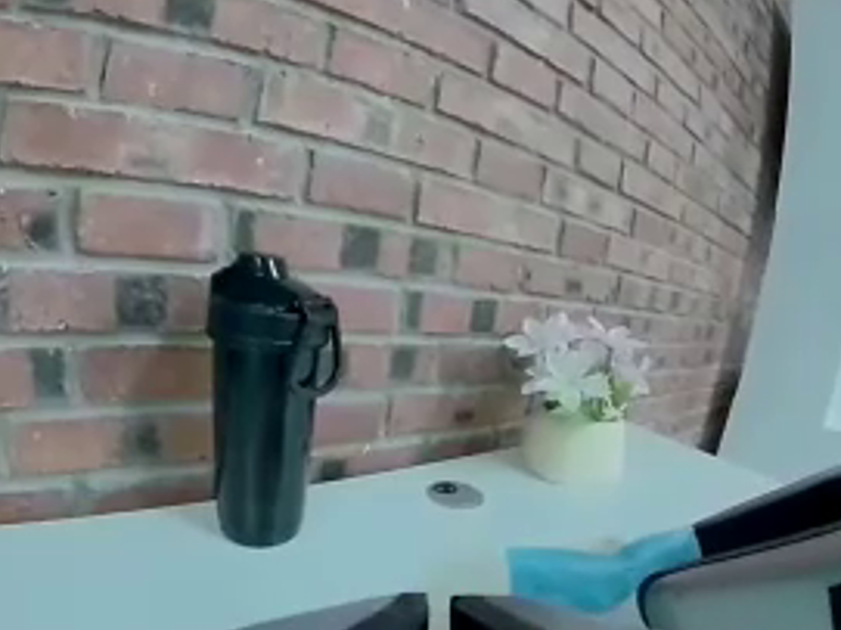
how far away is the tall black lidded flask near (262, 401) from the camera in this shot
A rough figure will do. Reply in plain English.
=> That's 12 inches.
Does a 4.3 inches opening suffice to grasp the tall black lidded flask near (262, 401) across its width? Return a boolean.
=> true
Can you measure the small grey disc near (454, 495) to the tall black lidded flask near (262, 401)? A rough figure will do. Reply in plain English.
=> Straight line: 9 inches.
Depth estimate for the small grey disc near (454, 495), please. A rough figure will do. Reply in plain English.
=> It's 18 inches away.
